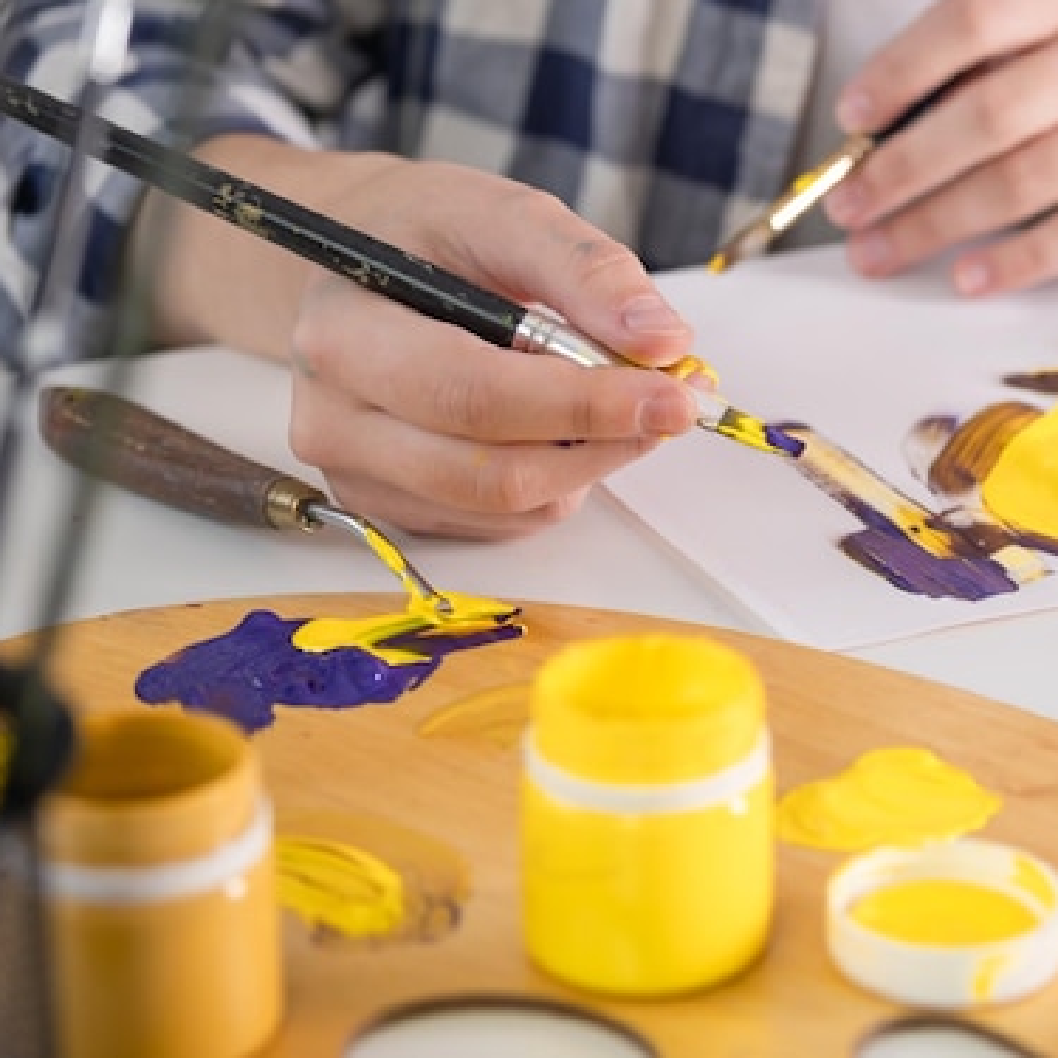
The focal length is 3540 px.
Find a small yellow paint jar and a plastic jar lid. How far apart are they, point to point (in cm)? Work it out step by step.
Small yellow paint jar: at (647, 816), depth ≈ 56.1 cm
Plastic jar lid: at (949, 923), depth ≈ 59.1 cm
Gap in the image plane ≈ 5.3 cm
Depth gap = 59.1 - 56.1 = 3.0 cm
Distance = √(gap in the image plane² + depth gap²) = √(5.3² + 3.0²) = 6.1 cm
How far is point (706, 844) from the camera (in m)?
0.567
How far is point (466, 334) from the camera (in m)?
0.699
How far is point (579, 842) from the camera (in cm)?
56.4
